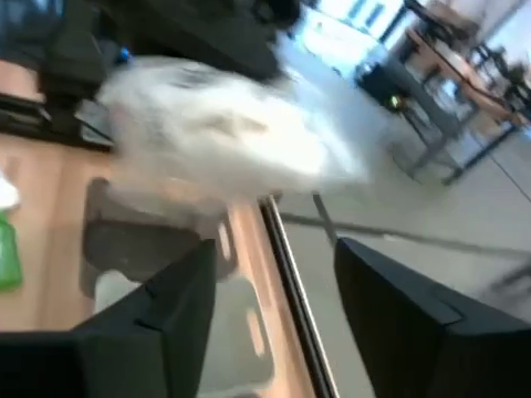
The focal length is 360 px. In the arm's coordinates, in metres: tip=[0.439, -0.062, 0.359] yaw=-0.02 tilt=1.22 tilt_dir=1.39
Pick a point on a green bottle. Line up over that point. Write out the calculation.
Green bottle: pixel (1, 275)
Spot straight below the gripper: below the image
Error right in the image ~ -0.161 m
Error up in the image ~ 0.162 m
Image right, in the arm's axes = (cos(yaw), sin(yaw)) = (cos(-0.02), sin(-0.02)) = (1.000, -0.020)
Image up, in the arm's axes = (-sin(yaw), cos(yaw)) = (0.020, 1.000)
Move = error right * image right + error up * image up = -0.161 * (1.000, -0.020) + 0.162 * (0.020, 1.000) = (-0.158, 0.165) m
New position = tip + move = (0.439, -0.062) + (-0.158, 0.165) = (0.281, 0.103) m
Distance to move = sqrt((-0.158)**2 + 0.165**2) = 0.228 m
Lined up already (within 0.02 m)? 0.228 >= 0.02, so no
